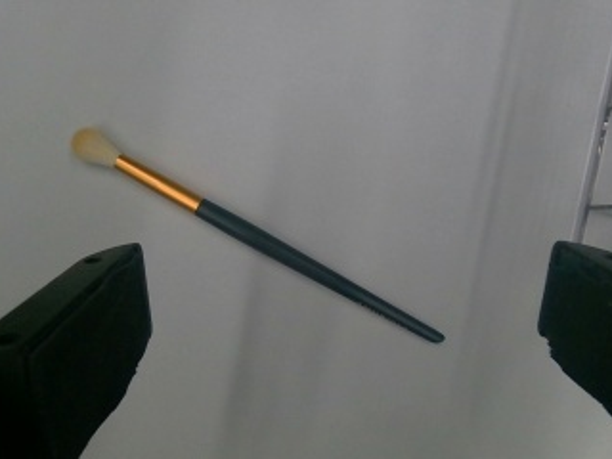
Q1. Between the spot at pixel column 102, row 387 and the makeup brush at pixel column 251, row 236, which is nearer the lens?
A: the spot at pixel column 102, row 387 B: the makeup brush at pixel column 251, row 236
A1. A: the spot at pixel column 102, row 387

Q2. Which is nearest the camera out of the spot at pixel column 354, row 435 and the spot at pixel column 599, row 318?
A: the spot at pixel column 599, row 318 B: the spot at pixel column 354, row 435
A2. A: the spot at pixel column 599, row 318

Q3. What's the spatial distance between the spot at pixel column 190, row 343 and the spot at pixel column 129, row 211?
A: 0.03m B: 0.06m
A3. B: 0.06m

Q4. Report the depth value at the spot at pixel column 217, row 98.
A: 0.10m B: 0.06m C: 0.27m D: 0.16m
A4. D: 0.16m

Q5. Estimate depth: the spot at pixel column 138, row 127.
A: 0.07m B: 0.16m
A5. B: 0.16m

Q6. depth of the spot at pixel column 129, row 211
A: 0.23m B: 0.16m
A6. B: 0.16m

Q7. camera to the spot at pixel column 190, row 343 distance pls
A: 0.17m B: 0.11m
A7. A: 0.17m

